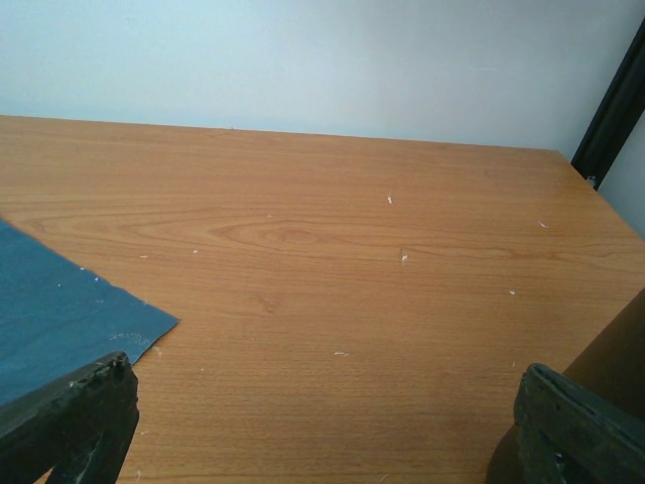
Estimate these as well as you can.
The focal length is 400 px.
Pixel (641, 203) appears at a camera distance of 40.2 cm.
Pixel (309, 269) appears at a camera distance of 27.8 cm.
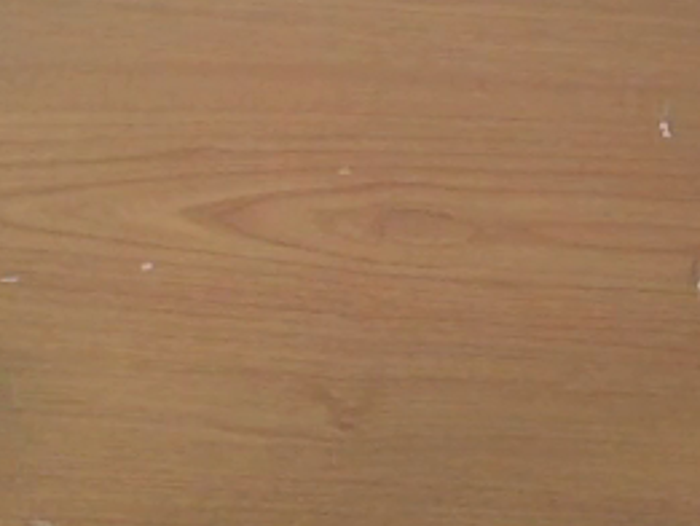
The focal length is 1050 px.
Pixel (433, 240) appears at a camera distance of 29.7 cm.
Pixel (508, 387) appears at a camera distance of 25.4 cm.
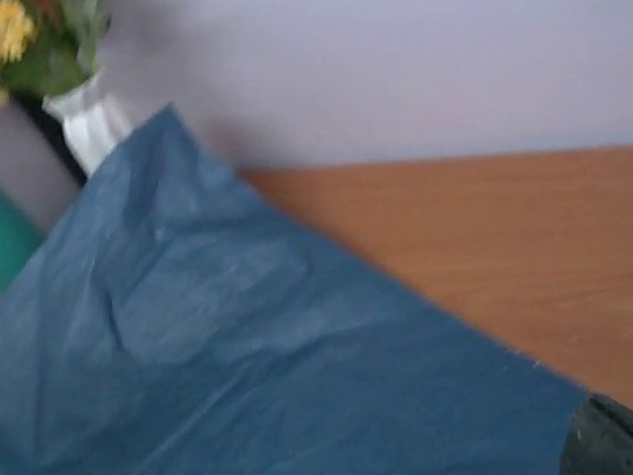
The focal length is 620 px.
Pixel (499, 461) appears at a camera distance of 41.8 cm.
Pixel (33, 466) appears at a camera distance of 56.5 cm.
